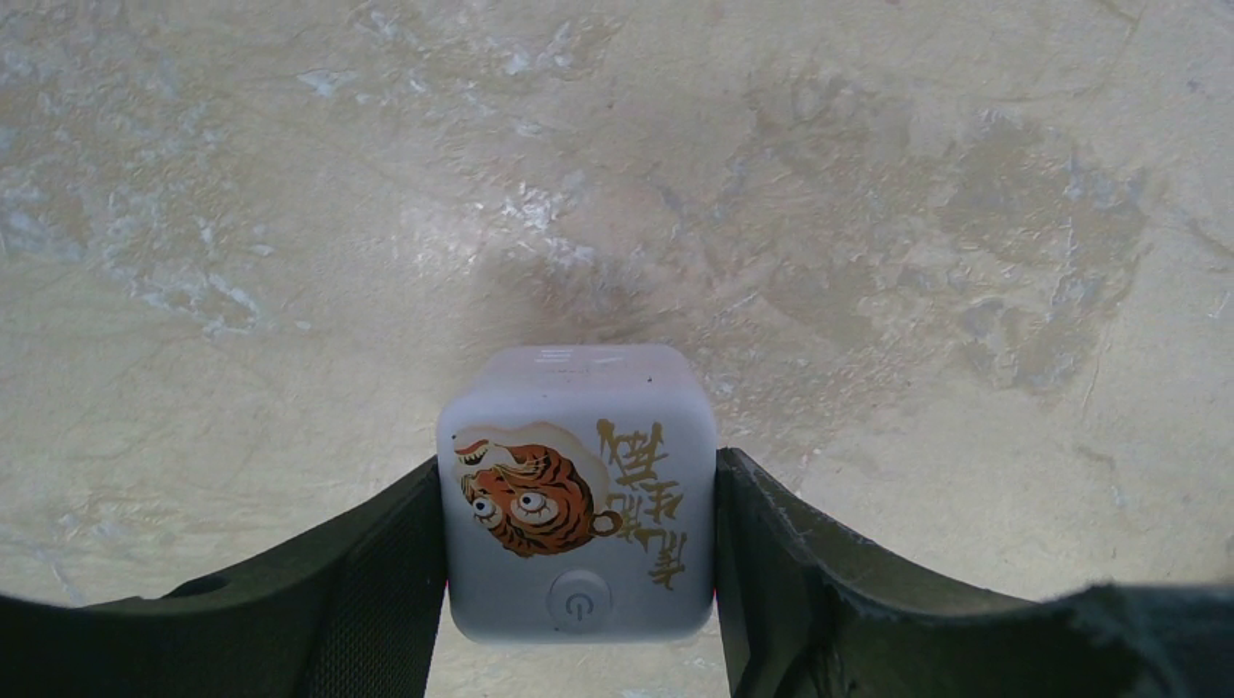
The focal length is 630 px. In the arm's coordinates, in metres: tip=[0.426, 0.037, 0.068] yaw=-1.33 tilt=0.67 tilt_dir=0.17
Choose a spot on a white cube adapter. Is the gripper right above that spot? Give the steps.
White cube adapter: pixel (578, 480)
Spot straight below the gripper: (593, 457)
Gap right in the image ≈ -0.004 m
Gap up in the image ≈ 0.005 m (measured in the arm's xy plane; from this camera angle, the point appears below the landing spot)
Image right, in the arm's axes = (cos(yaw), sin(yaw)) = (cos(-1.33), sin(-1.33)) = (0.238, -0.971)
Image up, in the arm's axes = (-sin(yaw), cos(yaw)) = (0.971, 0.238)
Move = gap right · image right + gap up · image up = -0.004 · (0.238, -0.971) + 0.005 · (0.971, 0.238) = (0.004, 0.005) m
Goal = tip + move = (0.426, 0.037) + (0.004, 0.005) = (0.430, 0.042) m
Distance to move = √(0.004² + 0.005²) = 0.006 m
Lined up (within 0.02 m)? 0.006 < 0.02, so yes
